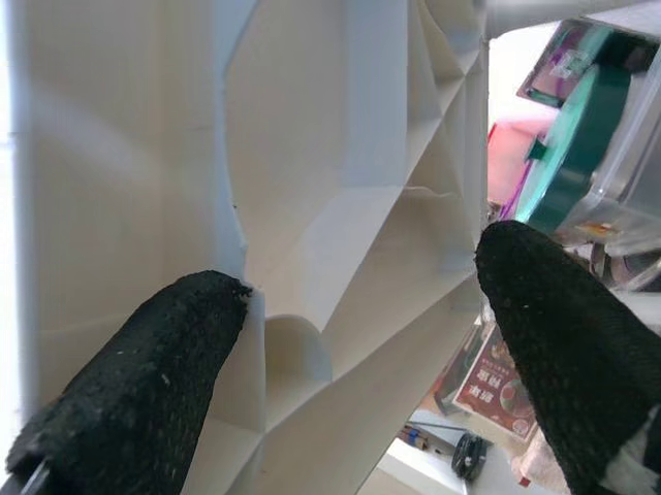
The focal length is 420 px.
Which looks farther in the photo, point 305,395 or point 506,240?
point 305,395

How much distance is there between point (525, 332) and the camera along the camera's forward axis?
0.078 m

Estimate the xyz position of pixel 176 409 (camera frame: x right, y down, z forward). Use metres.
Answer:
(-0.024, 0.025, 0.064)

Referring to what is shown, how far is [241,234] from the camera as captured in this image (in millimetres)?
99

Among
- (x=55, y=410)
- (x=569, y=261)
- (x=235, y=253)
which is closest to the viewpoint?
(x=55, y=410)

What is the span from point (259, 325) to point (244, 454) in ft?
0.097

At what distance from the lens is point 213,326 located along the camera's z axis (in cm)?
8.0

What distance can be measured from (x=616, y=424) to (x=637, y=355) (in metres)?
0.010

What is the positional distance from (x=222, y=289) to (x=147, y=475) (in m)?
0.036

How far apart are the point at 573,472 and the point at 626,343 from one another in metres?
0.023

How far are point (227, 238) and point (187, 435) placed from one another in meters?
0.045

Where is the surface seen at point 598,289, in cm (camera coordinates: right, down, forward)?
(4.6, 0.7, 7.0)

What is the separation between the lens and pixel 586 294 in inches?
2.72

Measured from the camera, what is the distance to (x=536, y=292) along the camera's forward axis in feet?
0.251

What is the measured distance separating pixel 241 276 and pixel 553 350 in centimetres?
6.7

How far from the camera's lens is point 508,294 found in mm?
85

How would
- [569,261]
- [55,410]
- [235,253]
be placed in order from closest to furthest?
1. [55,410]
2. [569,261]
3. [235,253]

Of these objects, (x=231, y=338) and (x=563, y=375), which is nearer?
(x=563, y=375)

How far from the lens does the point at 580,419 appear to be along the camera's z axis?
62 mm

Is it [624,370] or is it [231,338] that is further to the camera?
[231,338]

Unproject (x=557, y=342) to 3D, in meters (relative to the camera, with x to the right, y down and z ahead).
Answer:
(0.038, 0.016, 0.068)

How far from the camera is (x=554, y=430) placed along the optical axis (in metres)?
0.070

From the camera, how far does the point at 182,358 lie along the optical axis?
6.8cm
